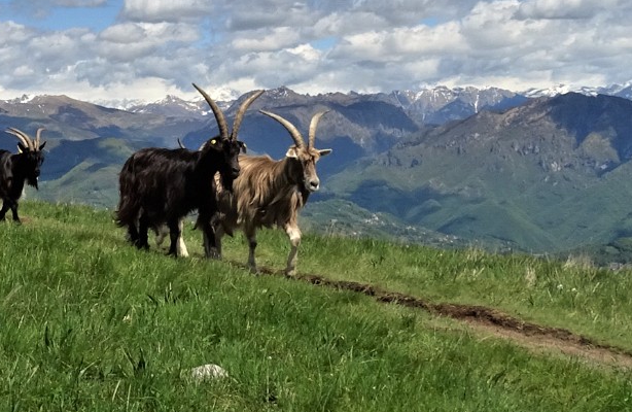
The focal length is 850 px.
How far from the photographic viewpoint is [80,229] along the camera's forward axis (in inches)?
842

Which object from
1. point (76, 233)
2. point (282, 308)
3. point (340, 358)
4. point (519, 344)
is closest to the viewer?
point (340, 358)

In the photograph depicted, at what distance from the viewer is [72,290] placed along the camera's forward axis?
9566 mm

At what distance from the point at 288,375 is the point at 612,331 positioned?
32.7 ft

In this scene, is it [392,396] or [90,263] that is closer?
[392,396]

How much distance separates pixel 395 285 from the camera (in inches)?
744

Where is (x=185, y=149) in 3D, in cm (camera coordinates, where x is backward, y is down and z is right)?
(-1971, -131, -307)

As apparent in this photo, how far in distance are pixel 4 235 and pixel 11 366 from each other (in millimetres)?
6104

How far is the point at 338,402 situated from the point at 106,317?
2.85 meters

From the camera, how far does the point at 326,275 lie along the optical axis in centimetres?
1963

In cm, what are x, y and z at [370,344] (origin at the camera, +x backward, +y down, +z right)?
(-971, 155, 57)

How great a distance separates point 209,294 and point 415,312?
4.49m

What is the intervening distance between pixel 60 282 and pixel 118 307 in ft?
3.81

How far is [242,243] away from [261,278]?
11718mm

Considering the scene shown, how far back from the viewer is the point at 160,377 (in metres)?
6.92

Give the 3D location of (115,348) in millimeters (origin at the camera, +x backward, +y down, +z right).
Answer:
(-7570, 1309, -1828)

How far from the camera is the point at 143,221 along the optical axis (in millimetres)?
18819

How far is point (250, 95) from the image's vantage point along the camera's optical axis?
17.4 metres

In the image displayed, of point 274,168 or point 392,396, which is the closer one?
point 392,396

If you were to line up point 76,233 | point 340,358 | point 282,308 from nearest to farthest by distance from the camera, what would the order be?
point 340,358 → point 282,308 → point 76,233

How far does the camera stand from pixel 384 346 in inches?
381

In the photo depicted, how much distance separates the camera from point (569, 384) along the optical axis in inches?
397

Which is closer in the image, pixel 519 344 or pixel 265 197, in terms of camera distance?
pixel 519 344
